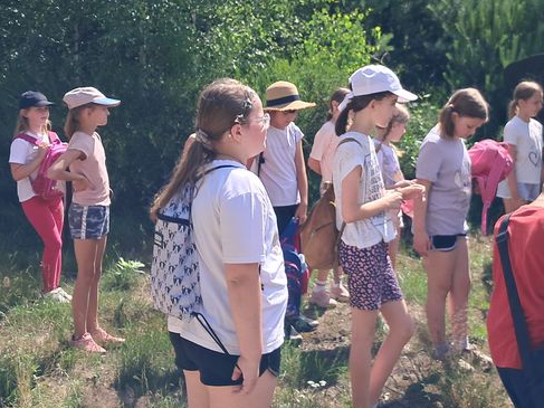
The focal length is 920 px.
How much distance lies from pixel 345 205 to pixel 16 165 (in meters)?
3.46

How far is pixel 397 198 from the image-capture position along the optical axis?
4.41 m

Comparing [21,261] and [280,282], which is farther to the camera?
[21,261]

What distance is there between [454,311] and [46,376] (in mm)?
2641

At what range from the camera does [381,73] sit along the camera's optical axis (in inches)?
174

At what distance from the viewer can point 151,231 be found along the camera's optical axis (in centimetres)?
1029

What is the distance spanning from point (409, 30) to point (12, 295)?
7.59m

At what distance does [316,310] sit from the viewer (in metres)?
7.33

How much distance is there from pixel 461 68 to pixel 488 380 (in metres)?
7.25

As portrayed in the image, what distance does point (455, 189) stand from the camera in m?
5.46

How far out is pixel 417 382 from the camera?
18.4 feet

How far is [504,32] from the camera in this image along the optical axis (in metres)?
11.5

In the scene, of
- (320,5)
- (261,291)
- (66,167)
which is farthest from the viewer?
(320,5)

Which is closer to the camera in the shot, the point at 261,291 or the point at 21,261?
the point at 261,291

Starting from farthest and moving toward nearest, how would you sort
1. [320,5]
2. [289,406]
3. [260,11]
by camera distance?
[320,5], [260,11], [289,406]

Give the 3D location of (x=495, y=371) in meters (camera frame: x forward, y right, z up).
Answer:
(5.56, 1.35, -1.01)

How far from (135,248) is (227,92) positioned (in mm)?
6654

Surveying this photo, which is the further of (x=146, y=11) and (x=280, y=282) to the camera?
(x=146, y=11)

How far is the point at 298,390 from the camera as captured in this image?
555 centimetres

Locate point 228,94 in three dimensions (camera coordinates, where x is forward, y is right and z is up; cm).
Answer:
(324, -15, 39)

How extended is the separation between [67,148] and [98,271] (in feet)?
2.80

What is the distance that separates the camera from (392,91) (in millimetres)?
4389

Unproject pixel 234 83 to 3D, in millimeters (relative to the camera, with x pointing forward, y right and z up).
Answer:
(3290, -135, 432)
